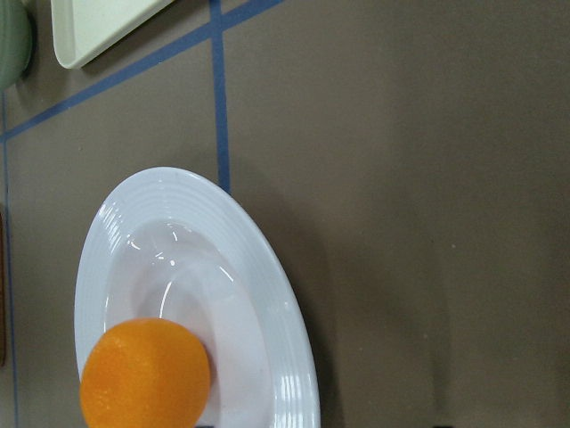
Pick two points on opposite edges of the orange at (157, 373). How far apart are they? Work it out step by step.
True size: about 6.9 cm
Edge pixels: (83, 373), (209, 373)
Apparent size = 209 - 83 = 126 px
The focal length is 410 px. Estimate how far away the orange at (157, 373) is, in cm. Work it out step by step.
Distance = focal length * true size / apparent size = 410 * 6.9 / 126 = 22.5 cm
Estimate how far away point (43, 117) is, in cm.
42.9
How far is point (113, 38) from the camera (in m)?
0.316
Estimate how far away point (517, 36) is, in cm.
14.9
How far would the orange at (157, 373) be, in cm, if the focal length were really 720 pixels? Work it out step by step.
Distance = focal length * true size / apparent size = 720 * 6.9 / 126 = 39.4 cm
